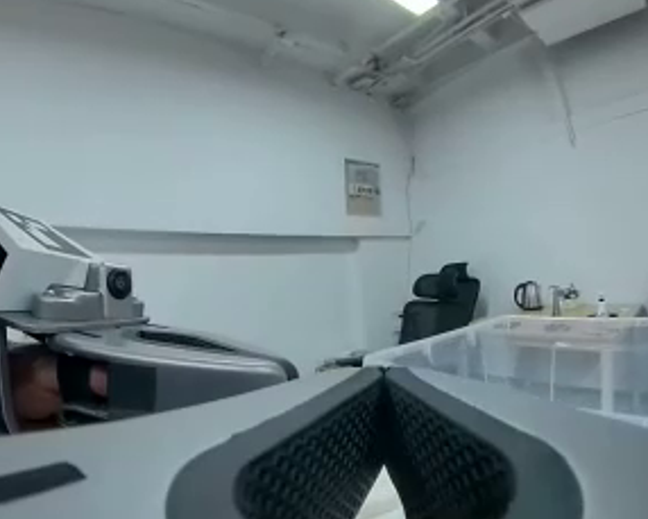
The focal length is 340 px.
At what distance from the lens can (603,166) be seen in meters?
1.978

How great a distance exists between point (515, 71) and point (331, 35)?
5.707 feet

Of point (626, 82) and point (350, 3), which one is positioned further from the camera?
point (350, 3)

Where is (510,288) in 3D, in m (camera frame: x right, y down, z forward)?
(1.605, 0.310, 2.731)

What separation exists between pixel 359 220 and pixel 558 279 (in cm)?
187.5

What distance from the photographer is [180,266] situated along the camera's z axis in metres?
2.545

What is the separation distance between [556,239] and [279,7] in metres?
2.982

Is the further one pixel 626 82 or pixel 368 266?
pixel 368 266

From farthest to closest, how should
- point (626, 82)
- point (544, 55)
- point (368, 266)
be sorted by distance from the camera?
point (368, 266) > point (544, 55) > point (626, 82)

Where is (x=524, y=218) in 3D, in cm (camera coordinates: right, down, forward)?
(169.6, -29.9, 257.8)

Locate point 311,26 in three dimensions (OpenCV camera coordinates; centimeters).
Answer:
(-17.5, -194.5, 248.2)

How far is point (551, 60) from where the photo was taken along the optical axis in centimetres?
217.6

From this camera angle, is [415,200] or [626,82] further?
[415,200]

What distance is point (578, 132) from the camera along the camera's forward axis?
2.096 m

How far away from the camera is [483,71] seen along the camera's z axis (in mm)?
2745

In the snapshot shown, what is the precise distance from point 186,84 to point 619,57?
11.397 ft

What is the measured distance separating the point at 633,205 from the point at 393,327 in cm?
250.5

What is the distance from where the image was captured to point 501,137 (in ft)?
8.788

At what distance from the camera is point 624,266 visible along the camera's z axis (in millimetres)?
1938

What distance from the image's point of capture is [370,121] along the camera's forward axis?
3.354 meters

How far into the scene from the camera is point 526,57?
2355 millimetres

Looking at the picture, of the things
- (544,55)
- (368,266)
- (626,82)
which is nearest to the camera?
(626,82)

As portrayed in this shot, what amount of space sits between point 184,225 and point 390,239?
1.996 m
